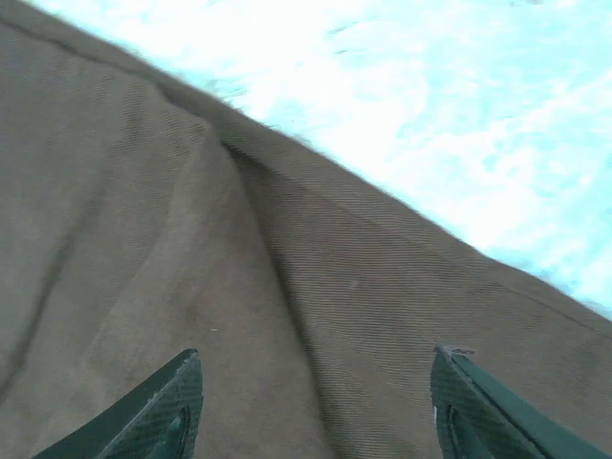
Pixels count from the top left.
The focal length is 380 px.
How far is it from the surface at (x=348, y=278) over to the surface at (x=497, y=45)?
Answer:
Approximately 5 inches
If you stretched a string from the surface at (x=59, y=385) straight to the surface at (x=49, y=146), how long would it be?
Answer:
Approximately 5 inches
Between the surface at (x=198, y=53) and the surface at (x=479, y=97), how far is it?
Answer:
Approximately 6 inches
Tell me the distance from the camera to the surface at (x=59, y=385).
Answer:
Approximately 8 inches
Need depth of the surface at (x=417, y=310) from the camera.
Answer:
Approximately 7 inches
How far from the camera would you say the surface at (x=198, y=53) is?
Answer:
Approximately 8 inches
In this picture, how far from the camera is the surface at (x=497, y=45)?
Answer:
Approximately 7 inches
